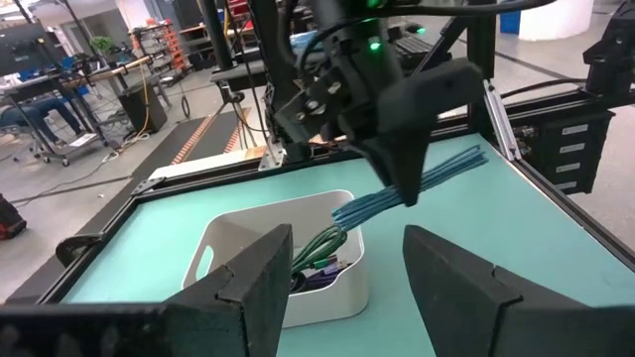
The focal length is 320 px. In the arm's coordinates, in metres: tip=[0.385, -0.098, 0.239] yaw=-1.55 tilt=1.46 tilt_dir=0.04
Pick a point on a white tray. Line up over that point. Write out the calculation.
White tray: at (338, 301)
Where the gripper would land: below the picture
Error right in the picture ≈ -0.030 m
Error up in the picture ≈ 0.167 m
Picture right, in the arm's axes = (cos(yaw), sin(yaw)) = (cos(-1.55), sin(-1.55)) = (0.021, -1.000)
Picture up, in the arm's axes = (-sin(yaw), cos(yaw)) = (1.000, 0.021)
Move = error right * picture right + error up * picture up = -0.030 * (0.021, -1.000) + 0.167 * (1.000, 0.021) = (0.166, 0.034) m
Target = tip + move = (0.385, -0.098) + (0.166, 0.034) = (0.551, -0.064) m
Length of the move = sqrt(0.166^2 + 0.034^2) = 0.169 m
Lined up to begin with (within 0.02 m)? 0.169 >= 0.02, so no
